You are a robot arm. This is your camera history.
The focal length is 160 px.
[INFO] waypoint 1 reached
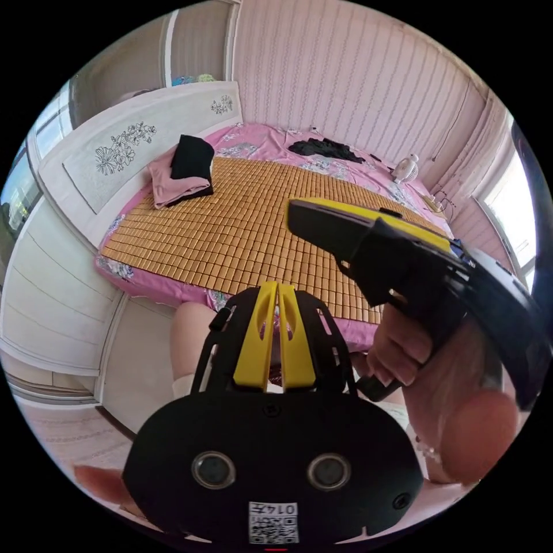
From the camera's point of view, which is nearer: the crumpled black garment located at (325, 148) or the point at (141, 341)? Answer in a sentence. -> Pretty sure it's the point at (141, 341).
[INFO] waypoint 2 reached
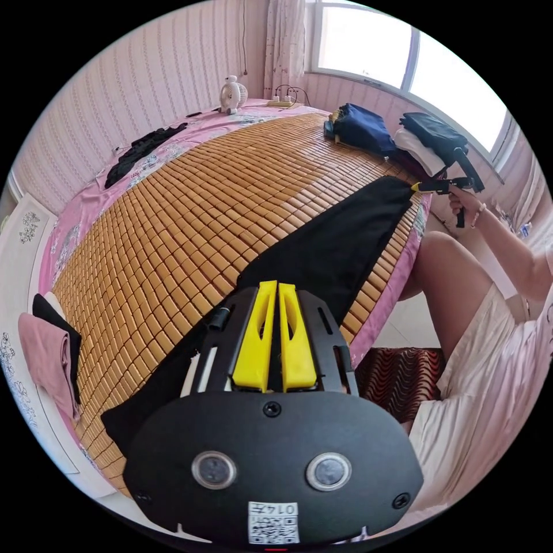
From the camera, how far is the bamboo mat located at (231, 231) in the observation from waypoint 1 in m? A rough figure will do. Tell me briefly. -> 0.72 metres or so.
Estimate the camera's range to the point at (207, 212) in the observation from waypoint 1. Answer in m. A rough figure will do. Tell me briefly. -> 0.76 metres.
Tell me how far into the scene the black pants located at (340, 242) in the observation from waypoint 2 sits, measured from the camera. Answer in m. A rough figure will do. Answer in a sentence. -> That's 0.40 metres.
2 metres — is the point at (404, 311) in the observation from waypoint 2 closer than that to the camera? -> yes
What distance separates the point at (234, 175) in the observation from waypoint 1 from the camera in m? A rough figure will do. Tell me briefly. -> Roughly 0.95 metres.
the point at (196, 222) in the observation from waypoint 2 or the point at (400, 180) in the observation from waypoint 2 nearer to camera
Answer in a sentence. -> The closer one is the point at (196, 222) in the observation from waypoint 2.
